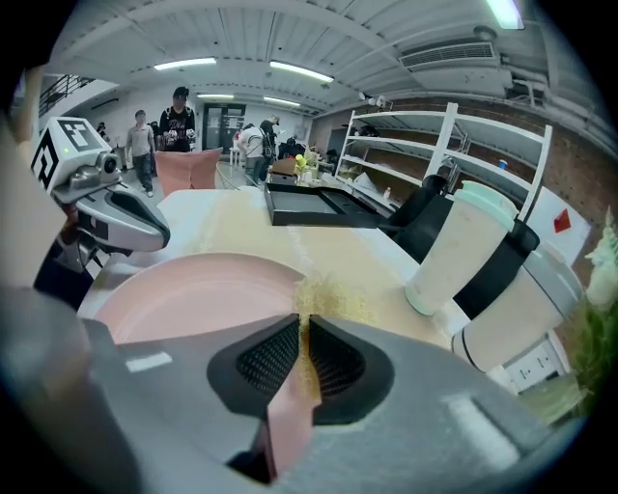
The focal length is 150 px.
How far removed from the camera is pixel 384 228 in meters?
0.94

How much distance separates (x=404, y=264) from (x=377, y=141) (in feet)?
8.10

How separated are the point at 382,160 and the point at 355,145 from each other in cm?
79.2

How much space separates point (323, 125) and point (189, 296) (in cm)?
563.6

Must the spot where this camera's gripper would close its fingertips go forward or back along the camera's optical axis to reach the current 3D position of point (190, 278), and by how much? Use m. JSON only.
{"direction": "forward", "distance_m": 0.030}

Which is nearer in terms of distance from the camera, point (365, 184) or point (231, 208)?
point (231, 208)

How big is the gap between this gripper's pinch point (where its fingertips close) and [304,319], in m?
0.01

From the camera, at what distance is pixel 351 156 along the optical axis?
2516mm

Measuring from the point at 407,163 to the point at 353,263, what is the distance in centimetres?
261.9

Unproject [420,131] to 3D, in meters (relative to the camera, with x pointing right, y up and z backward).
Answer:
(1.784, 1.726, -1.582)

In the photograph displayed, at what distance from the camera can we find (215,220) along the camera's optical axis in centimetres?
27.0

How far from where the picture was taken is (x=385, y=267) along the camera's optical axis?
25.7cm

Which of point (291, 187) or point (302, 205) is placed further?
point (291, 187)

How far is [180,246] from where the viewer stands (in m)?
0.19

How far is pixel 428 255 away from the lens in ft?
0.60

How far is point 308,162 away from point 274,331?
1.28 metres

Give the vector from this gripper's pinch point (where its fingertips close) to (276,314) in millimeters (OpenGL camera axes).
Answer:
(-23, -20, -31)

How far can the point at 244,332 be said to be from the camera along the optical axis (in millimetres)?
72

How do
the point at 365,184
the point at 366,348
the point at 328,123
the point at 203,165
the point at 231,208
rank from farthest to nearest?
1. the point at 328,123
2. the point at 365,184
3. the point at 203,165
4. the point at 231,208
5. the point at 366,348

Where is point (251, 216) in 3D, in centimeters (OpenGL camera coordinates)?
(-12.0, 5.8, -31.0)

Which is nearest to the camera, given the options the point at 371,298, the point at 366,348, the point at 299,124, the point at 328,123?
the point at 366,348

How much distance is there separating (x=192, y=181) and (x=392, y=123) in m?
2.94

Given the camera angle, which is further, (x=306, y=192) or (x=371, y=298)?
(x=306, y=192)

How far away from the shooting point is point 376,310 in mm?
174

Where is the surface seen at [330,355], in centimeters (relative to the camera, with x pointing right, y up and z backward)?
(1.6, -7.1, -7.7)

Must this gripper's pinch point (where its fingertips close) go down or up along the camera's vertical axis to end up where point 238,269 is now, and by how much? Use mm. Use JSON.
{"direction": "up", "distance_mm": 22}

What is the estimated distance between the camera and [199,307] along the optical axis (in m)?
0.12
